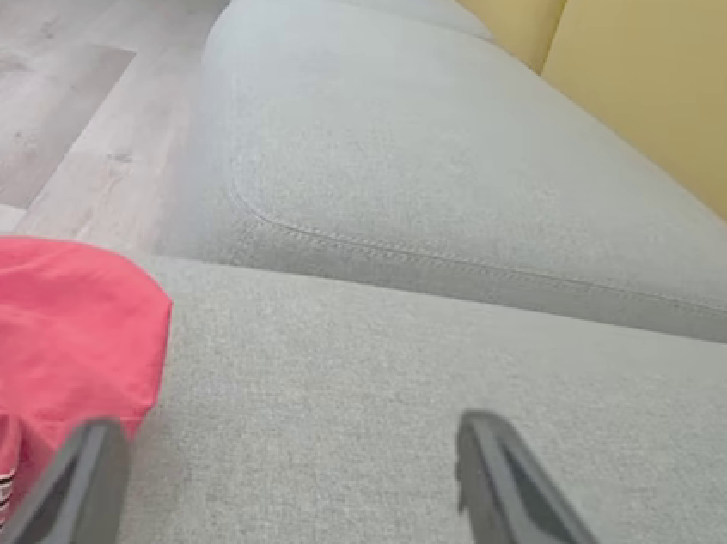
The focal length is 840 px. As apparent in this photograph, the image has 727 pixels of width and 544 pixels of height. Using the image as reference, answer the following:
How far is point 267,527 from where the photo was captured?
268 mm

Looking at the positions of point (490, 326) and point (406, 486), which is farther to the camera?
point (490, 326)

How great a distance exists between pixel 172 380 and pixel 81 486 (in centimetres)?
25.6

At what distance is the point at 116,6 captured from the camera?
9.484ft

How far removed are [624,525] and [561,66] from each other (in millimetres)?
1410

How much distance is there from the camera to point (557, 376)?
41.8 cm

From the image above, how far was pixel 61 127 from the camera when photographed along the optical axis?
169.3cm

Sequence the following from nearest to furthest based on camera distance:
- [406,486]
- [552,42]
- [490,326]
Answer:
[406,486] → [490,326] → [552,42]

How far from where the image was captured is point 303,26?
1217 millimetres

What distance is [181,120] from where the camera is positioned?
1925 millimetres

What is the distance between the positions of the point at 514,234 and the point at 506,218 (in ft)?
0.06

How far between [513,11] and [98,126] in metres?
0.93

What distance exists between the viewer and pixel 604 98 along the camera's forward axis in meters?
1.40

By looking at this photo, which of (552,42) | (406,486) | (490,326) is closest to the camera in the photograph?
(406,486)

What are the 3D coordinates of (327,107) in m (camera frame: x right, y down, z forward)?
(-0.036, -0.161, 0.855)

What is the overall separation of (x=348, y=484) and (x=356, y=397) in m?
0.06

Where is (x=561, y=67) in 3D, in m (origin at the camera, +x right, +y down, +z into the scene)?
(0.358, -0.368, 1.618)

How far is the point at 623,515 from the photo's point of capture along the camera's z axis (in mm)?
319

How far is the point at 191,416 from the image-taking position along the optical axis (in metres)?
0.31

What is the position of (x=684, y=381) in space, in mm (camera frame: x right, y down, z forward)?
(168, 58, 451)

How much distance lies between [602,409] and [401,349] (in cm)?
9.7

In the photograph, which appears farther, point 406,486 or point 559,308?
point 559,308

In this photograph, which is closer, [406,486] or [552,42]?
[406,486]
